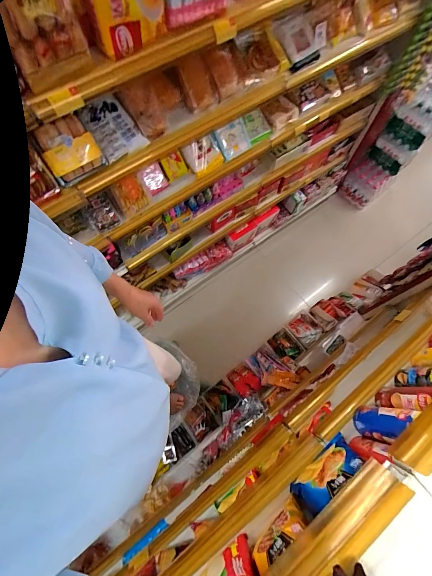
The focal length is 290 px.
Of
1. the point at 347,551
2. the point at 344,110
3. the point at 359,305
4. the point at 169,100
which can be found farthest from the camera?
the point at 359,305

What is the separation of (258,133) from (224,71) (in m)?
0.333

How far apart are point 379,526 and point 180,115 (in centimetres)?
104.2

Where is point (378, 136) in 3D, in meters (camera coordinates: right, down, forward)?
(1.027, -0.957, 1.813)

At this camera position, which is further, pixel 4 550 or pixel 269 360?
pixel 269 360

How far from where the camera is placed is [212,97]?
0.885 metres

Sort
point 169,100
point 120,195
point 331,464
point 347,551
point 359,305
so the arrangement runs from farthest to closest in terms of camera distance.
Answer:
point 359,305 → point 120,195 → point 169,100 → point 331,464 → point 347,551

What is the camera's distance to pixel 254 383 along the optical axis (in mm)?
1589

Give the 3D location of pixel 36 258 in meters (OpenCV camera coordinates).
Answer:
(-0.153, -0.025, 0.245)

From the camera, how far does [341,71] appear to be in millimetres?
1232

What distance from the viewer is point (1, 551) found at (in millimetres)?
169

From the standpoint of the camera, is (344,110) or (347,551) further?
(344,110)

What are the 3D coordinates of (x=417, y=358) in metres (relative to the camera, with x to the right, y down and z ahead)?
(0.480, 0.168, 0.682)

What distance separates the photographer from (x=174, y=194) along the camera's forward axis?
1.143 m

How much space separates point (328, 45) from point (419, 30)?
445 mm

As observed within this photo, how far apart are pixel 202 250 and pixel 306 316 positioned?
78.3 centimetres

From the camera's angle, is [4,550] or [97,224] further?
[97,224]

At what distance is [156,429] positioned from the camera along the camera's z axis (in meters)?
0.421

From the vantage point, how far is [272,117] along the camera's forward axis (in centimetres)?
117.2

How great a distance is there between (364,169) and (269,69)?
1.349m

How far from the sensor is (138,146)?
84.0 centimetres

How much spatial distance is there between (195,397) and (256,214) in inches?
42.65

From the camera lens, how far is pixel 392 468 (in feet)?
1.240
